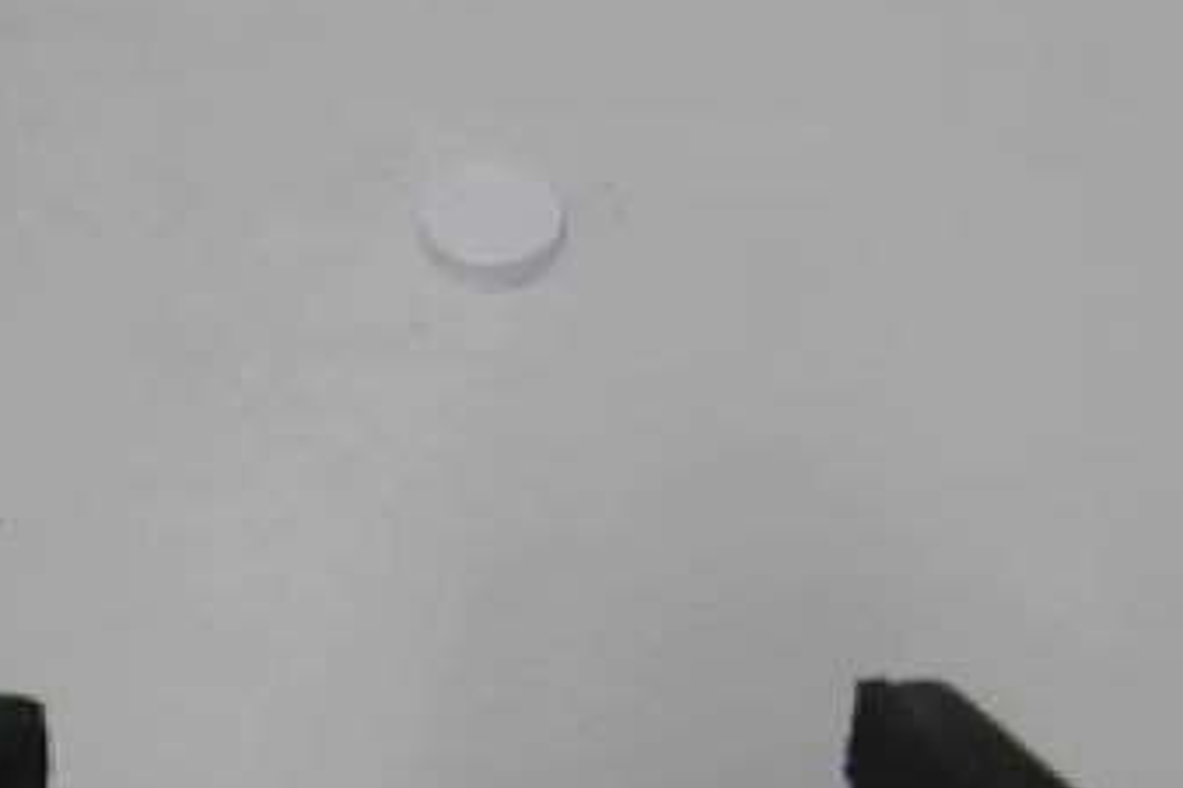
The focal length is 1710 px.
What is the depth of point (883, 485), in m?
0.43
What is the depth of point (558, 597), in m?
0.41
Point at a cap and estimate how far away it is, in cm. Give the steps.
Pixel: (491, 225)
Edges: (421, 225), (565, 225)
Size in the image = 565 − 421 = 144 px
Real size ≈ 3.9 cm
Depth = focal length × real size ÷ size in the image = 1710 × 3.9 ÷ 144 = 46.3 cm
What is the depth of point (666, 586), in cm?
40.9
